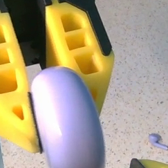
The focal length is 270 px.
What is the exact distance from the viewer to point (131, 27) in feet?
1.995

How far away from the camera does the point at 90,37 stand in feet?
0.429

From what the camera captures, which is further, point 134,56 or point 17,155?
point 134,56

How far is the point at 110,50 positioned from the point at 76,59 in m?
0.017

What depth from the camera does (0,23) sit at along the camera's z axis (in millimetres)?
122

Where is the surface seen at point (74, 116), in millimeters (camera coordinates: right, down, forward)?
(-3, 11, 95)

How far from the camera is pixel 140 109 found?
18.83 inches

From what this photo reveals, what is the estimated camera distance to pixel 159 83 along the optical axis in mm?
501

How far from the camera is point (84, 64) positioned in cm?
13.0

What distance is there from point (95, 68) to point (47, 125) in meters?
0.043

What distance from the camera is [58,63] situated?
0.132 meters

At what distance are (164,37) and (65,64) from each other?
18.84 inches

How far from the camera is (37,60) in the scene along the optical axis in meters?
0.183

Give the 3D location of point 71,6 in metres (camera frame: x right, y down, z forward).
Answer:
(-0.006, -0.039, 0.134)

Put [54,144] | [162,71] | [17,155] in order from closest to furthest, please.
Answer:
1. [54,144]
2. [17,155]
3. [162,71]

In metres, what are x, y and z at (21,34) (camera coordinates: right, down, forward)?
(-0.038, -0.030, 0.162)

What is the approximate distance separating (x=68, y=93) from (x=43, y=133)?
1.7 cm

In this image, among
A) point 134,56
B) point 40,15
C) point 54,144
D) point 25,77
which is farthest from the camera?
point 134,56

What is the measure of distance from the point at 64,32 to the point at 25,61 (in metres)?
0.058

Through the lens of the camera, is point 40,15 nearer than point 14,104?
No

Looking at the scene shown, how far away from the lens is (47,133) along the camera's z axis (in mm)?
97

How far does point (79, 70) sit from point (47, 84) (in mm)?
26

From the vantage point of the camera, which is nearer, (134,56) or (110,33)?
(134,56)
